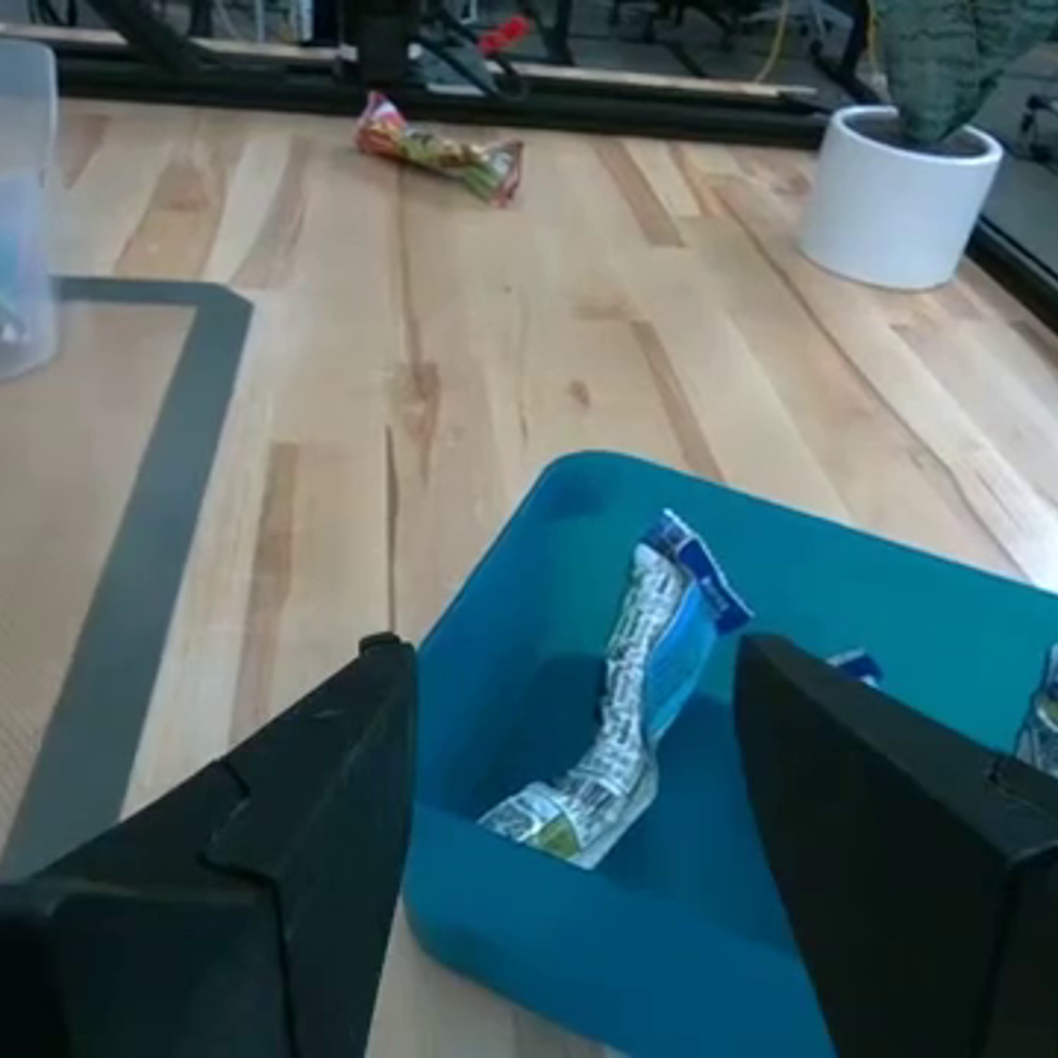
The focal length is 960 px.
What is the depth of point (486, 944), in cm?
20.1
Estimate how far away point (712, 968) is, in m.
0.168
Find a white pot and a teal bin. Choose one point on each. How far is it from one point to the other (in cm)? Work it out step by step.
White pot: pixel (894, 207), depth ≈ 51.3 cm
Teal bin: pixel (639, 944), depth ≈ 17.4 cm
Offset in the image plane ≈ 31.0 cm
Depth offset = 51.3 - 17.4 = 33.9 cm
Straight-line distance = sqrt(offset in the image plane^2 + depth offset^2) = sqrt(31.0^2 + 33.9^2) = 45.9 cm
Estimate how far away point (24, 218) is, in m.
0.347
